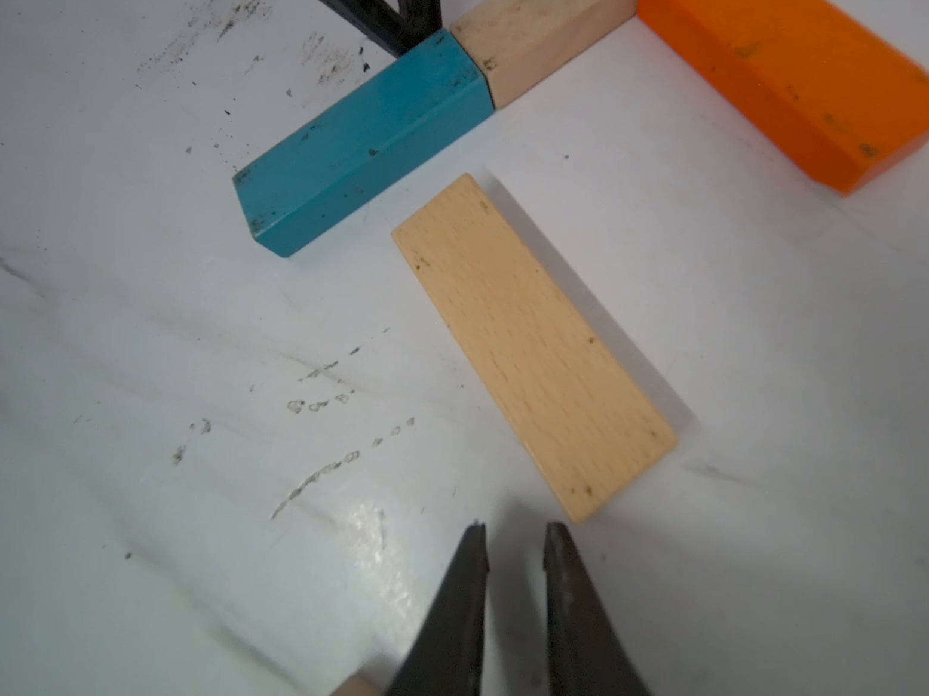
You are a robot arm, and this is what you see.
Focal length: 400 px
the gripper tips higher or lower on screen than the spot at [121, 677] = higher
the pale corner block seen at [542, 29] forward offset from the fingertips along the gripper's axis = 9 cm
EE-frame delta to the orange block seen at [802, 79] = right 8 cm / up 9 cm / forward 6 cm
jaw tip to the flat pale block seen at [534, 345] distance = 5 cm
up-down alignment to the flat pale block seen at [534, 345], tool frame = up 4 cm
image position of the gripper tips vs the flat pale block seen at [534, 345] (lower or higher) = lower
